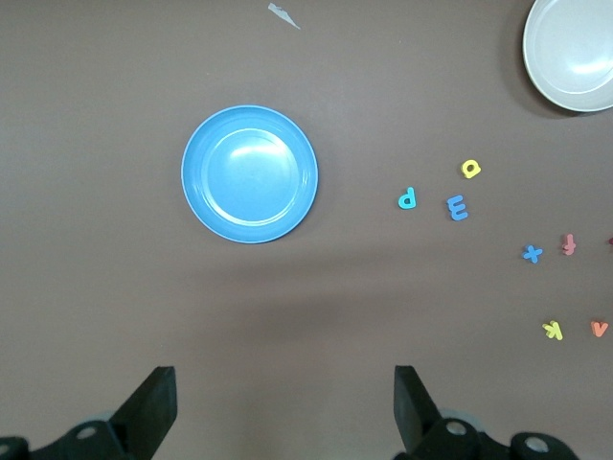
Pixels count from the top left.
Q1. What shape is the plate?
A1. Round

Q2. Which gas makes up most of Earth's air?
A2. Nitrogen

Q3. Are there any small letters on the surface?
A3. Yes, several small colourful letters are scattered on the right side.

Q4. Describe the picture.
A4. A blue plate, part of a white dish and some small colourful letters lie on a grey-brown surface, with two dark gripper fingers at the bottom.

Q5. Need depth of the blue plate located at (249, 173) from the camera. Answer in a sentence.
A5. The depth is 55.6 centimetres.

